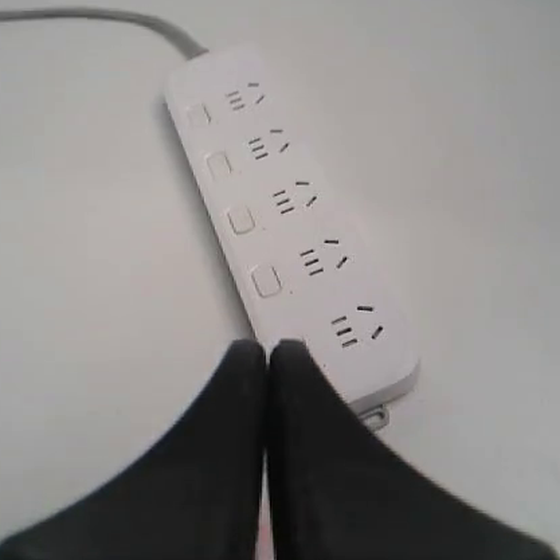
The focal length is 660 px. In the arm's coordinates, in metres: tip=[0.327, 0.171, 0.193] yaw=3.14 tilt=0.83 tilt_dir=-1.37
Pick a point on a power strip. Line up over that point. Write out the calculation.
Power strip: at (302, 267)
Spot straight below the gripper: (350, 507)
Offset right in the image ≈ -0.018 m
Offset up in the image ≈ 0.113 m
Image right, in the arm's axes = (cos(yaw), sin(yaw)) = (cos(3.14), sin(3.14)) = (-1.000, 0.002)
Image up, in the arm's axes = (-sin(yaw), cos(yaw)) = (-0.002, -1.000)
Move = offset right × image right + offset up × image up = -0.018 × (-1.000, 0.002) + 0.113 × (-0.002, -1.000) = (0.018, -0.113) m
Goal = tip + move = (0.327, 0.171) + (0.018, -0.113) = (0.345, 0.058) m
Distance to move = √(0.018² + (-0.113)²) = 0.114 m
Lined up before the move (within 0.02 m)? 0.114 ≥ 0.02, so no
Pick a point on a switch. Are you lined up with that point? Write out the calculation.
Switch: at (266, 281)
Spot straight below the gripper: (350, 507)
Offset right in the image ≈ -0.036 m
Offset up in the image ≈ 0.107 m
Image right, in the arm's axes = (cos(yaw), sin(yaw)) = (cos(3.14), sin(3.14)) = (-1.000, 0.002)
Image up, in the arm's axes = (-sin(yaw), cos(yaw)) = (-0.002, -1.000)
Move = offset right × image right + offset up × image up = -0.036 × (-1.000, 0.002) + 0.107 × (-0.002, -1.000) = (0.036, -0.107) m
Goal = tip + move = (0.327, 0.171) + (0.036, -0.107) = (0.363, 0.064) m
Distance to move = √(0.036² + (-0.107)²) = 0.113 m
Lined up (within 0.02 m)? 0.113 ≥ 0.02, so no
